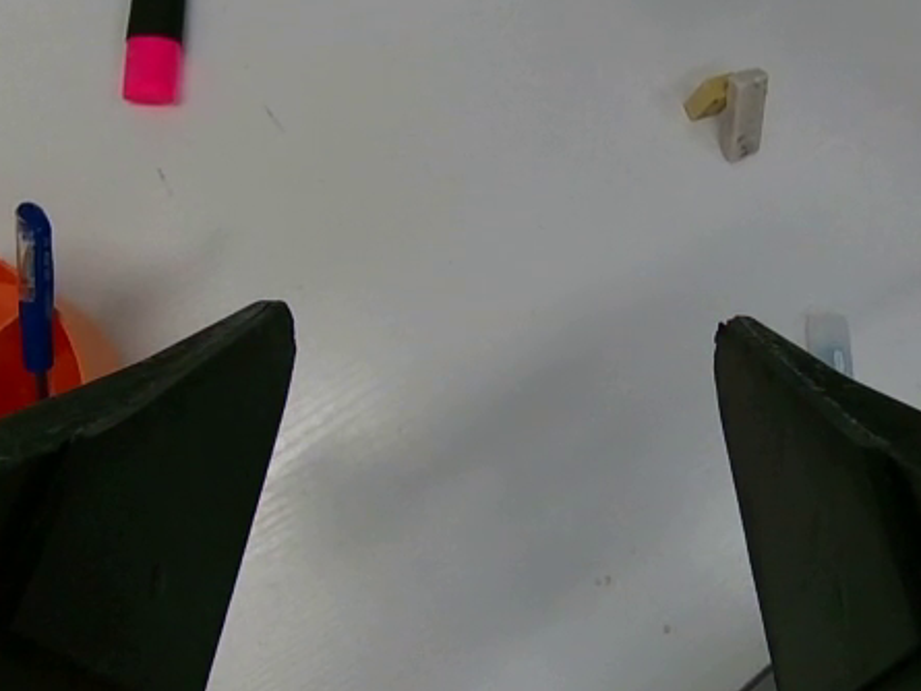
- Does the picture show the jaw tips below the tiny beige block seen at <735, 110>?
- Yes.
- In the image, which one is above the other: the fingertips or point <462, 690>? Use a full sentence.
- The fingertips appear above point <462, 690> in the image.
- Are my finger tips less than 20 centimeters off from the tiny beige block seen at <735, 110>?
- No.
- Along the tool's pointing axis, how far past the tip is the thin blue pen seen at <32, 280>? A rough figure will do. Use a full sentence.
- For the fingertips to be even with the thin blue pen seen at <32, 280>, the arm must advance 8 centimeters.
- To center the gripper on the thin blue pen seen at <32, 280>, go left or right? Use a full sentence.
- To center on the thin blue pen seen at <32, 280>, the arm must translate left.
